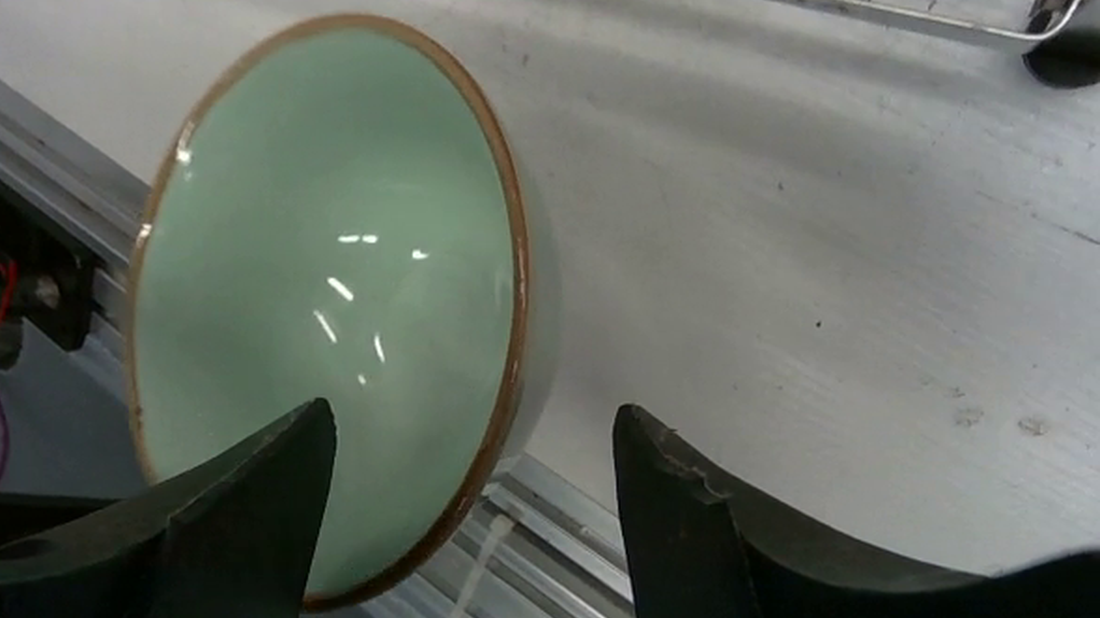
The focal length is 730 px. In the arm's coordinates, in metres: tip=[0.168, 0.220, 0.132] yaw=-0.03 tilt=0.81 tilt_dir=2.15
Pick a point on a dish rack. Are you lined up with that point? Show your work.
Dish rack: pixel (1056, 42)
Where the gripper would land if it went straight down: (664, 318)
Offset right in the picture ≈ 0.096 m
Offset up in the picture ≈ 0.081 m
Picture right, in the arm's axes = (cos(yaw), sin(yaw)) = (cos(-0.03), sin(-0.03)) = (1.000, -0.030)
Picture up, in the arm's axes = (-sin(yaw), cos(yaw)) = (0.030, 1.000)
Move = offset right × picture right + offset up × picture up = 0.096 × (1.000, -0.030) + 0.081 × (0.030, 1.000) = (0.098, 0.078) m
New position = tip + move = (0.168, 0.220) + (0.098, 0.078) = (0.266, 0.298) m
Length of the move = √(0.098² + 0.078²) = 0.125 m
Lined up (within 0.02 m)? 0.125 ≥ 0.02, so no
